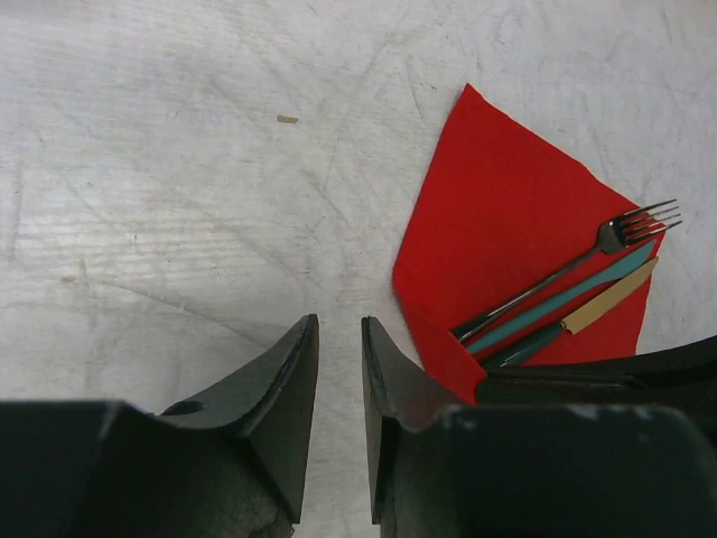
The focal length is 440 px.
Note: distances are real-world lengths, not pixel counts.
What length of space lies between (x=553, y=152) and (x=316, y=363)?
23.2 cm

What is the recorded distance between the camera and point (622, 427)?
3.2 centimetres

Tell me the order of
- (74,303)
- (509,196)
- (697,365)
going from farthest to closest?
(509,196) → (74,303) → (697,365)

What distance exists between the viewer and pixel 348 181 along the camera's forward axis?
23.2cm

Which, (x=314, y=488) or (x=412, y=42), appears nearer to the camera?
(x=314, y=488)

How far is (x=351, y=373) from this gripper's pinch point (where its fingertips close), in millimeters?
87

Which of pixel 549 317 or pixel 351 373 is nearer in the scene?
pixel 351 373

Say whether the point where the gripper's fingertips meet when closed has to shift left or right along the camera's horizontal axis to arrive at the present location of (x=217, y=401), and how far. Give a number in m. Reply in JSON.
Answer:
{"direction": "left", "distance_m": 0.019}

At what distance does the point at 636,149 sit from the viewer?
0.32 m

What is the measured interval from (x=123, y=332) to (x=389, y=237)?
137mm

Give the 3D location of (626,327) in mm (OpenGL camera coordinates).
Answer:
(192, -38, -310)

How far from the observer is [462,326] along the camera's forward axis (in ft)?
0.83

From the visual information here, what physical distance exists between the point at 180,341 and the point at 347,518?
12.5 centimetres

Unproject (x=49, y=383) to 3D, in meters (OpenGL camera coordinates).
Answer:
(-0.125, -0.045, -0.178)

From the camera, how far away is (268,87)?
216 mm

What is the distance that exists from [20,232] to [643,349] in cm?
37.9

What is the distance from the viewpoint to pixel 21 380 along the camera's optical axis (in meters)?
0.17

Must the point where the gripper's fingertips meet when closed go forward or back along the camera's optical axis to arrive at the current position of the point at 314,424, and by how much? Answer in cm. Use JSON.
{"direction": "forward", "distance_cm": 7.1}

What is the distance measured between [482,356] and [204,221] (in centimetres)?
17.2

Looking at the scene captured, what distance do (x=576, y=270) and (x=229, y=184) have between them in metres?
0.23

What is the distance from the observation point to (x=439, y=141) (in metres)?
0.25

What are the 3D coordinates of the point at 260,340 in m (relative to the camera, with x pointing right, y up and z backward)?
(-0.046, -0.032, -0.212)

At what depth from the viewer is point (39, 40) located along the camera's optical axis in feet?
0.59

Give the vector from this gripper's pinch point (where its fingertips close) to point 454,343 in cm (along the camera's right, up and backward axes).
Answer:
(5.6, -1.9, -8.0)

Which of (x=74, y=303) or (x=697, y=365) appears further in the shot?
(x=74, y=303)

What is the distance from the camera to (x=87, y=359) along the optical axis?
0.602 ft

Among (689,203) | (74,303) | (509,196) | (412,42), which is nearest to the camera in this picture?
(74,303)
